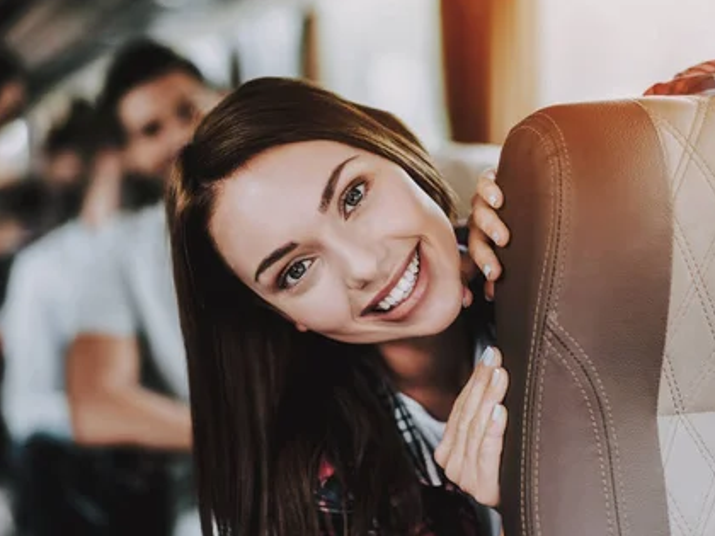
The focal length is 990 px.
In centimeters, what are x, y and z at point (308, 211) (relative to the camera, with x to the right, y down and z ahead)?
(-6, -7, 128)

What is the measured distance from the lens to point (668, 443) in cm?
102

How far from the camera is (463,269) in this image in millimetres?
1375

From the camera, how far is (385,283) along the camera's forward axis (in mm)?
1271

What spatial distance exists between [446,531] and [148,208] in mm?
1715

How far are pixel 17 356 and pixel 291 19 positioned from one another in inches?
56.9

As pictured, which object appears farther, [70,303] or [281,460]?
[70,303]

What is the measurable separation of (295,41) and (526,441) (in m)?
2.60

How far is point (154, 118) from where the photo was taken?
110 inches

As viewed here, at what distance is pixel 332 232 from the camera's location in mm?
1276

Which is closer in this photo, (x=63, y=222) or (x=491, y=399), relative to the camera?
(x=491, y=399)

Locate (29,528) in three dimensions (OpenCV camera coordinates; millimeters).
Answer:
(-1090, 866, 3263)

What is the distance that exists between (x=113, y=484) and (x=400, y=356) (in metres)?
1.79

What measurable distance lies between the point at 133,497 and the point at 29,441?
1.44 ft

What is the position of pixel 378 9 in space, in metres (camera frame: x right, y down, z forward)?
(0.07, -0.89, 3.42)

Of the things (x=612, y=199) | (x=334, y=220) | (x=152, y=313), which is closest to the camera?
(x=612, y=199)

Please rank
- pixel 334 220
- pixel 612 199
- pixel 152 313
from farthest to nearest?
1. pixel 152 313
2. pixel 334 220
3. pixel 612 199

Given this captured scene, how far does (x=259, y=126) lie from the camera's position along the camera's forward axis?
4.40ft

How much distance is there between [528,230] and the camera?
0.99m

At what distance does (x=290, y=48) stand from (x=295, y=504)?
2264mm

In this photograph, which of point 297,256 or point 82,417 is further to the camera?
point 82,417

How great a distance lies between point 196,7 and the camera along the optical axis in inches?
131

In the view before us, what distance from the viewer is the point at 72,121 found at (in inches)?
124
